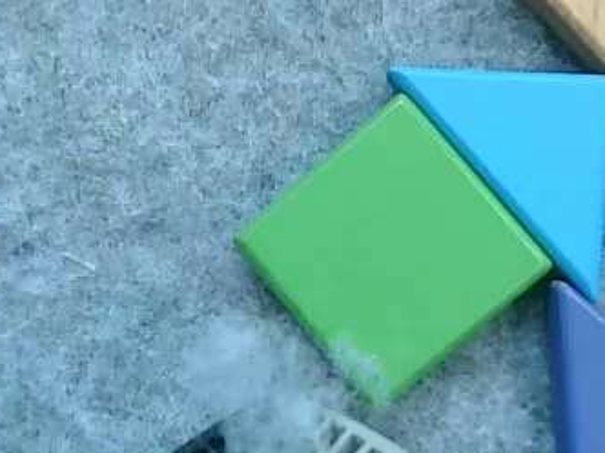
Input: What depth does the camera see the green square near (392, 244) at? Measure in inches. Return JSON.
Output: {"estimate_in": 4.7}
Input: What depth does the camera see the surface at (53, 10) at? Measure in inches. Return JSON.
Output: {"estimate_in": 5.6}
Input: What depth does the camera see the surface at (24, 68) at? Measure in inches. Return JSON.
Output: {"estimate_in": 5.6}
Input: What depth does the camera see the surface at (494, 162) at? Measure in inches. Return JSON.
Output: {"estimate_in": 4.8}
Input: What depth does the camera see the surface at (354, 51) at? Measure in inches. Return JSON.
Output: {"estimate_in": 5.3}
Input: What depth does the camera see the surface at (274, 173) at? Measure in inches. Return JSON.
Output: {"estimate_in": 5.3}
